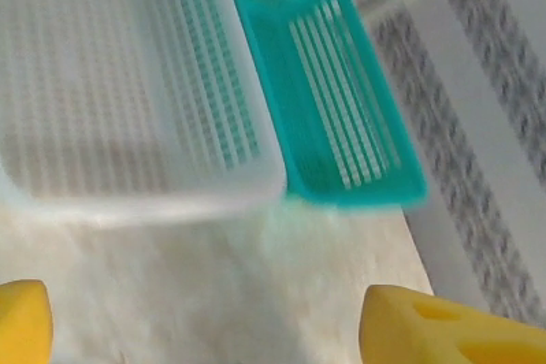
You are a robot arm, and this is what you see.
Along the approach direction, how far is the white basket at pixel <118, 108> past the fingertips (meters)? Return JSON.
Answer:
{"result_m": 0.384}
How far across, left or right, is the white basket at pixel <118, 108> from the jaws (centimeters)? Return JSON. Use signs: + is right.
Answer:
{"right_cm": -8.1}
